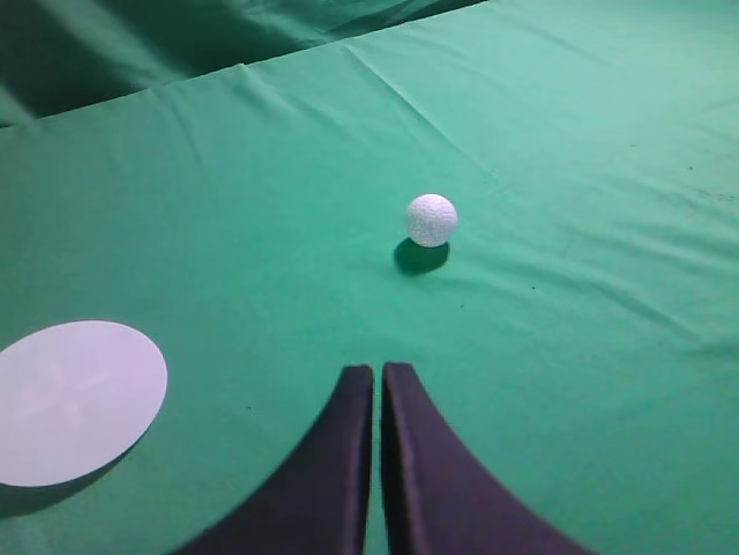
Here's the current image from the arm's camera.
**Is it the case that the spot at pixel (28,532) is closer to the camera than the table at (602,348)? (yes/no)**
Yes.

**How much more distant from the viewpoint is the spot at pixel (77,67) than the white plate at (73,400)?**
293 millimetres.

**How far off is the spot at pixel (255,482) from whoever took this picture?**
Roughly 316 millimetres from the viewpoint.

